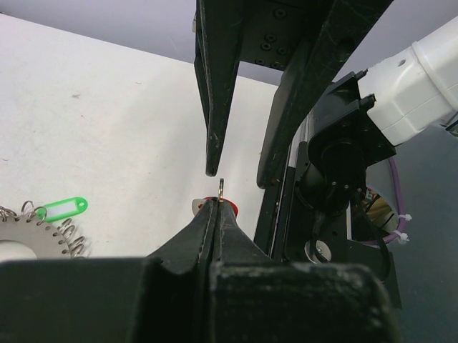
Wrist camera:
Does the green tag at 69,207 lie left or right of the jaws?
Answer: Left, judging by the image.
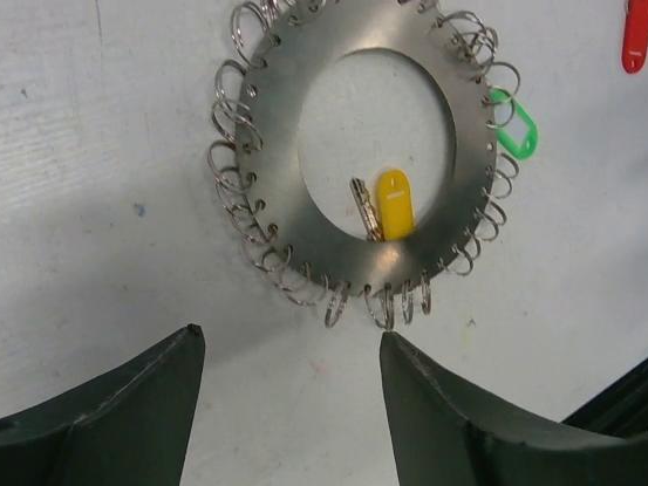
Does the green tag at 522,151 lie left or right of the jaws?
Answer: Right, judging by the image.
